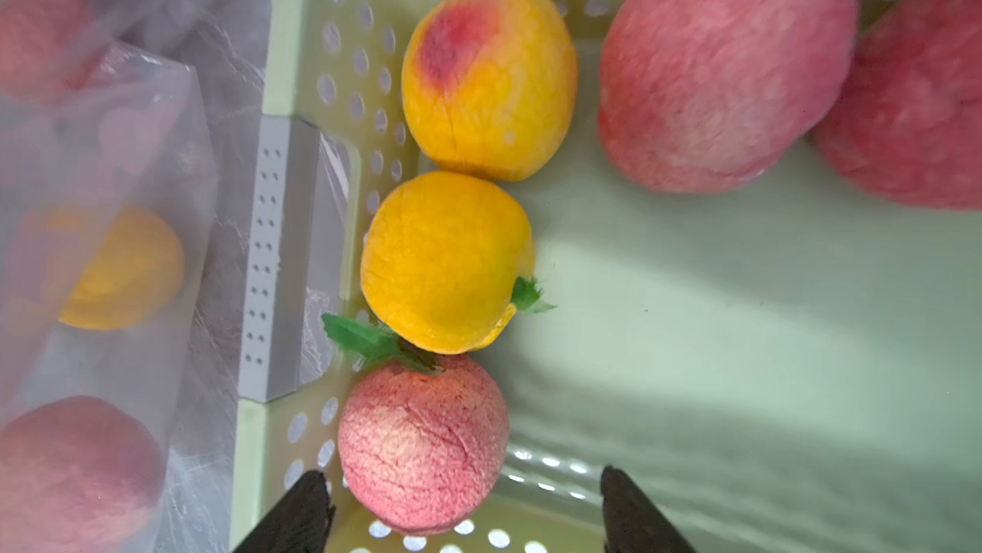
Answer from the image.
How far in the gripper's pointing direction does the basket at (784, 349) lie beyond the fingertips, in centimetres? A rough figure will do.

around 6 cm

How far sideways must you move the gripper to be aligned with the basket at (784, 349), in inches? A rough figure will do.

right 5 in

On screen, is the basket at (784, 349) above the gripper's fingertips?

yes

